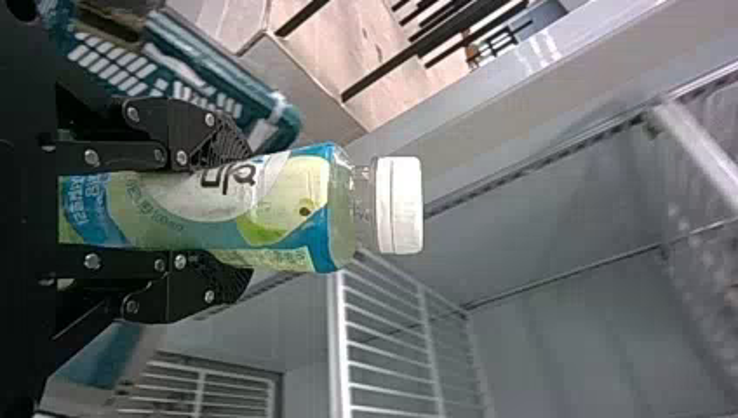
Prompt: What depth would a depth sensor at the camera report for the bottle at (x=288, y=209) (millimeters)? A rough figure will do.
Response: 142

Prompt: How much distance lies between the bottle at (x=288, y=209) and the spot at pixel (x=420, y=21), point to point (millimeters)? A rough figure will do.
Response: 3638

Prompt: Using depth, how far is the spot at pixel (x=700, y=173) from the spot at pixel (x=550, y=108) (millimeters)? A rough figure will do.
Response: 101

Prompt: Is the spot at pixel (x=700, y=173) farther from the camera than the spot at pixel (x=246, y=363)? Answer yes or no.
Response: No.

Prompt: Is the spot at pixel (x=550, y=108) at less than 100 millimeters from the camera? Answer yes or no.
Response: No.

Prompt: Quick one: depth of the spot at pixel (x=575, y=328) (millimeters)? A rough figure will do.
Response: 528

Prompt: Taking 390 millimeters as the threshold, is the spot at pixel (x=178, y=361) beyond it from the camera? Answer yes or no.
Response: Yes.

